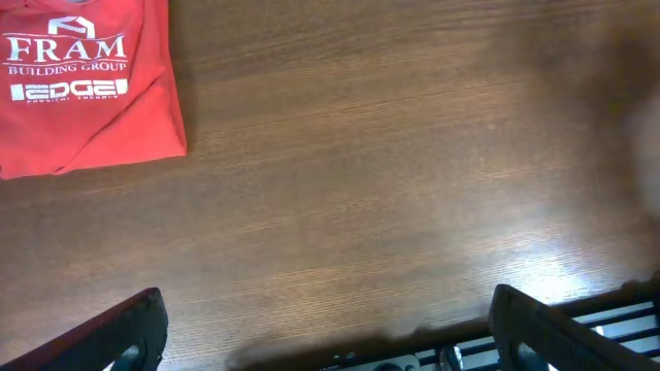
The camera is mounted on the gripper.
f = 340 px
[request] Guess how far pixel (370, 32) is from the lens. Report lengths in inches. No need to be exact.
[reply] Somewhere near 15 inches.
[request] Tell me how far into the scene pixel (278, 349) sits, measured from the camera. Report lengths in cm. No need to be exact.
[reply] 34 centimeters.
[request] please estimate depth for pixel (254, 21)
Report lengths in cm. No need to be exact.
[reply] Looks like 37 centimeters.
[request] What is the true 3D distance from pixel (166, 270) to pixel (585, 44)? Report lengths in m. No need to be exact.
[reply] About 0.53 meters.
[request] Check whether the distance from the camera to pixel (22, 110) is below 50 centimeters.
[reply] Yep.
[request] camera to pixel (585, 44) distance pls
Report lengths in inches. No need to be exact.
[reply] About 15 inches.
